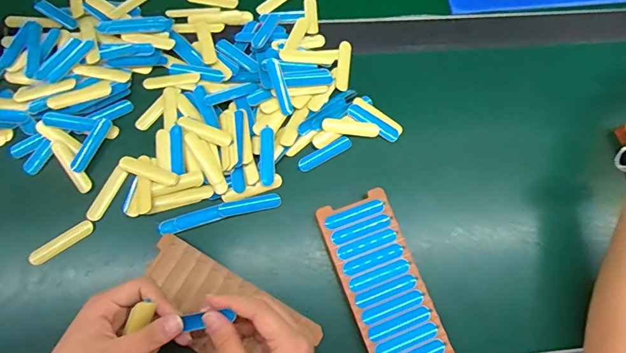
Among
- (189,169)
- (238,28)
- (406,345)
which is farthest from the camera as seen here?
(238,28)

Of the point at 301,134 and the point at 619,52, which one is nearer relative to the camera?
the point at 301,134

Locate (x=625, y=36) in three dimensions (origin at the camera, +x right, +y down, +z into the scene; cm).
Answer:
(38.8, -17.4, 50.3)

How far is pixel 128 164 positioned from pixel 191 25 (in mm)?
179

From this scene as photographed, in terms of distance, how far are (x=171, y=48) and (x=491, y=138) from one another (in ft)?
1.248

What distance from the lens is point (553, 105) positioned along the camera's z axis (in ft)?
1.584

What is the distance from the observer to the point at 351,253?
394 millimetres

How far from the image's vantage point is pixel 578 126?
18.81 inches

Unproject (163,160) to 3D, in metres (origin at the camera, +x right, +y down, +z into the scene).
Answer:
(-0.154, -0.017, 0.418)

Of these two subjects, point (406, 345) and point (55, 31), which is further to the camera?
point (55, 31)

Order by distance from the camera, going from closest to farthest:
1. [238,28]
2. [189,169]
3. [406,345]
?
1. [406,345]
2. [189,169]
3. [238,28]

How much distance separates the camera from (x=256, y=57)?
45.5 cm

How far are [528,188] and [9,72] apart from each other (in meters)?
0.585

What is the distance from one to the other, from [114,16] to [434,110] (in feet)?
1.267

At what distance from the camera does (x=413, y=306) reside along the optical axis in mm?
385

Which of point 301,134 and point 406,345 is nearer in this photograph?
point 406,345

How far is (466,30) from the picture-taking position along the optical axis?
1.609 feet

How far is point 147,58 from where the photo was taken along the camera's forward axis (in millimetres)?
444

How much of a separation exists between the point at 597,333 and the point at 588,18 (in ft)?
1.249

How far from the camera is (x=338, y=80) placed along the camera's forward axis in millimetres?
458

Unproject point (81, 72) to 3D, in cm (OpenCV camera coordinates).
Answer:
(-25.0, -11.2, 43.5)

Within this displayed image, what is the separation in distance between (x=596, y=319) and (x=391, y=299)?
7.24 inches

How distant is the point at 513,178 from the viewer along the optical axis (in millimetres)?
468
